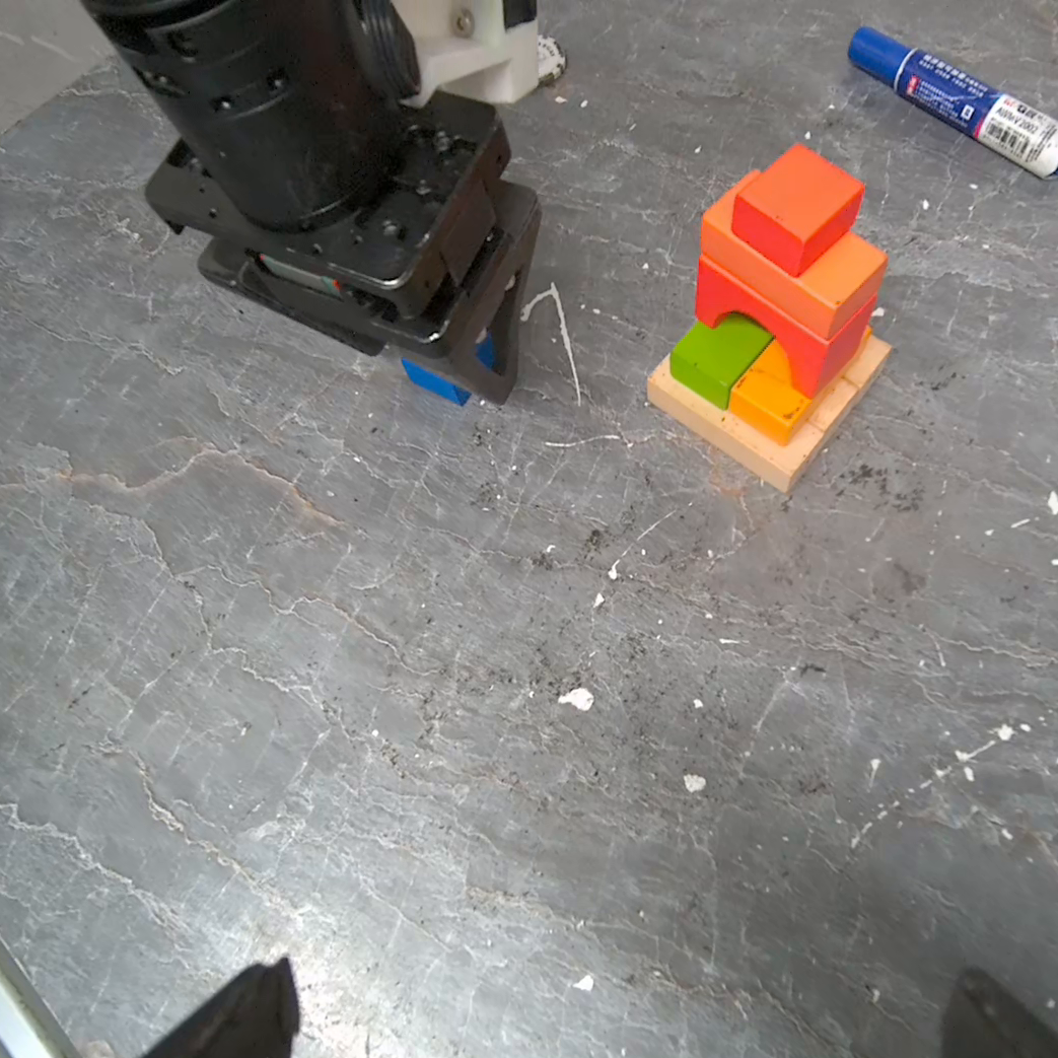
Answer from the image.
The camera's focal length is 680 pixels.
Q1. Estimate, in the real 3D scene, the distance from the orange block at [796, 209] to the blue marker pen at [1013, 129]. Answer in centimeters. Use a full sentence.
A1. The distance of the orange block at [796, 209] from the blue marker pen at [1013, 129] is about 19.5 cm.

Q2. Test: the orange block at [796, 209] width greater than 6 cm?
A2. no

